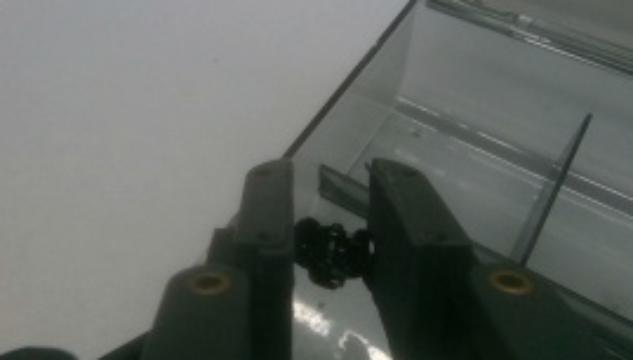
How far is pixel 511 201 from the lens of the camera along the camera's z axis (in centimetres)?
17.3

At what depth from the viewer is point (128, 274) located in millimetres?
160

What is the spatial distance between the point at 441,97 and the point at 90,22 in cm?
15.9

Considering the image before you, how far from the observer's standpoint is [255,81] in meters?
0.204

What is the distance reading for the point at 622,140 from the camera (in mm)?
169

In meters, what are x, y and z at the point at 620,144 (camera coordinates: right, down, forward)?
(0.098, -0.012, 0.170)

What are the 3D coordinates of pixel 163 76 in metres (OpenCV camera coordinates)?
(-0.063, -0.043, 0.207)

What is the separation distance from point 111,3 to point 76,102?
0.062 m

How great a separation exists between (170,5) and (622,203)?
0.648 ft

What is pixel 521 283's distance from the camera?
71 mm

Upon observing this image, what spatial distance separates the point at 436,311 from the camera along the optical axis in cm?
7.6

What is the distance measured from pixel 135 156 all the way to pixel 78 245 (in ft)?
0.125

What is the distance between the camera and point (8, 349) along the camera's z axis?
147 millimetres

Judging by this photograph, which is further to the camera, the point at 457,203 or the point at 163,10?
the point at 163,10

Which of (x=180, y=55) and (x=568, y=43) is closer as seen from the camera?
(x=568, y=43)

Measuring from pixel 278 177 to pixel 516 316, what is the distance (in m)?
0.045

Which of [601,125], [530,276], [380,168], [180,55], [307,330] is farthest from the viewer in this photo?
[180,55]

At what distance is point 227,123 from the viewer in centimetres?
19.2

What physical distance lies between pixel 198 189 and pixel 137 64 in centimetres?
7.1

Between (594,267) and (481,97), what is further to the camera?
(481,97)

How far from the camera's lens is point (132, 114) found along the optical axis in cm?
19.6

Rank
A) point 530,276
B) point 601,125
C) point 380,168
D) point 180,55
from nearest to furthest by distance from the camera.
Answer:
point 530,276
point 380,168
point 601,125
point 180,55

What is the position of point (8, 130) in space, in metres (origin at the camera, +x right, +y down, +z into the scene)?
(-0.121, -0.019, 0.192)
